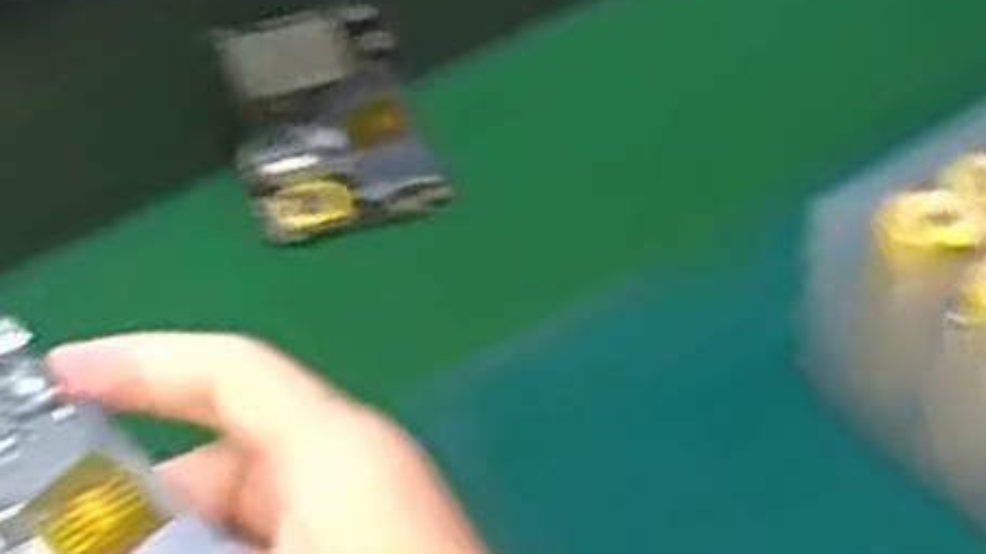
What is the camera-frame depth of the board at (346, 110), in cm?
63.7
